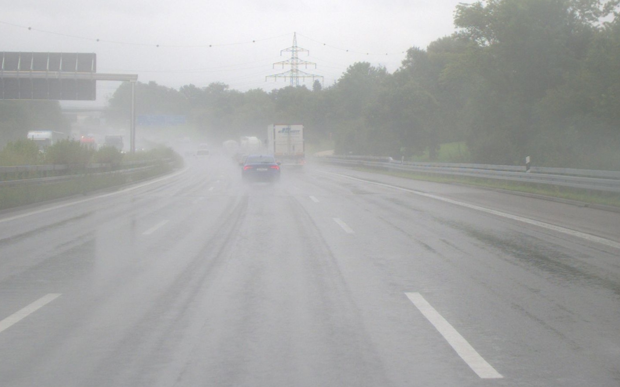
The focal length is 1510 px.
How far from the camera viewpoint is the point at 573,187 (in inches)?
1857

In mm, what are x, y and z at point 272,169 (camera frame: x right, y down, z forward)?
(-1687, -1085, 67970)

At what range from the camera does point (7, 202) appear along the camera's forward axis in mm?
38600

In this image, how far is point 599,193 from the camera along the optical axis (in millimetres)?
43191

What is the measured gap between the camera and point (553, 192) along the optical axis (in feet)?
155

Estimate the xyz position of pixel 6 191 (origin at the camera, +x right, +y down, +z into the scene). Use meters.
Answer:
(-7.98, -0.04, 39.55)

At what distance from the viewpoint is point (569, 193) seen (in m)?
45.1

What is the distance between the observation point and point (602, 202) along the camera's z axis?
131ft

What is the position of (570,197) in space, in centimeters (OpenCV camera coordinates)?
(763, 12, 4410)

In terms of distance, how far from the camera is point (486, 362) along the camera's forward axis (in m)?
11.0

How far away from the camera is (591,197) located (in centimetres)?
4194

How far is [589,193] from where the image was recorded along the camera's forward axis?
145 ft
